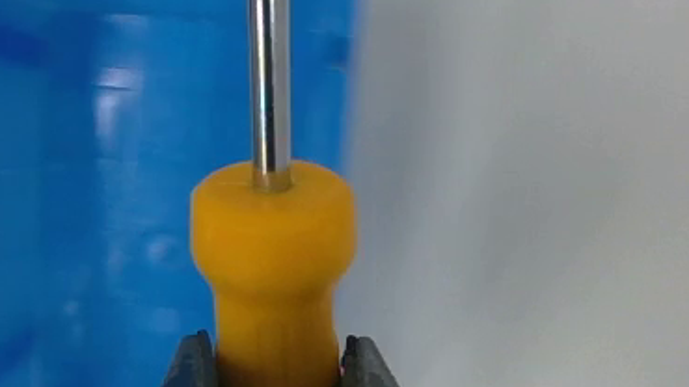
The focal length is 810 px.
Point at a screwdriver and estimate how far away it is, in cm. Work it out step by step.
Pixel: (270, 205)
Edges: (192, 240), (354, 240)
Apparent size = 354 - 192 = 162 px
Real size ~ 2.4 cm
Depth = focal length * real size / apparent size = 810 * 2.4 / 162 = 12.0 cm
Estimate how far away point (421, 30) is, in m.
0.374
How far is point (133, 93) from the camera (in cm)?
37.8
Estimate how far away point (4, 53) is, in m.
0.332
